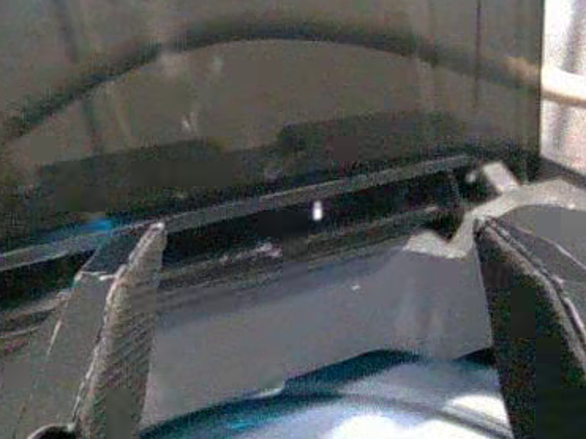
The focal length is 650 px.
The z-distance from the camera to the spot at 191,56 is 11.0 inches.
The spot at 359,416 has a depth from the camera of 15.7 inches.
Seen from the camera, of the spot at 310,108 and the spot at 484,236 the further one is the spot at 310,108.
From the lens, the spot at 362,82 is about 12.8 inches away.
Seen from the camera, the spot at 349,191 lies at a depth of 13.1 inches.
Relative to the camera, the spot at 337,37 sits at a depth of 12.2 inches.
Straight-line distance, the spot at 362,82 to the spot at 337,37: 1.2 inches.
